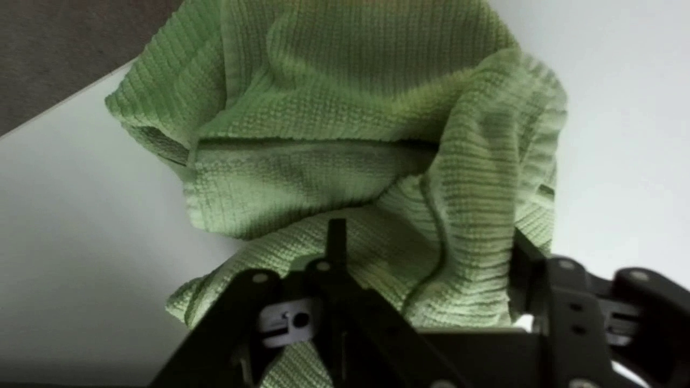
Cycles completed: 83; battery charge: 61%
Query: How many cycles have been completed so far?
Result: 83 cycles have been completed so far.
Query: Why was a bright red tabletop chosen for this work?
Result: The tabletop isn't red; it's white.
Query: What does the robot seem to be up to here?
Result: It seems to be handling a crumpled green towel, perhaps to pick it up or fold it.
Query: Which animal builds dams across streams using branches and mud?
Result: Beavers build dams across streams using branches and mud.
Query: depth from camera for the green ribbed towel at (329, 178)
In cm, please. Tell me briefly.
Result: About 16.6 cm from the camera.
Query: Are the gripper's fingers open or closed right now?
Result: The gripper looks open, with a clear gap between its two fingers.
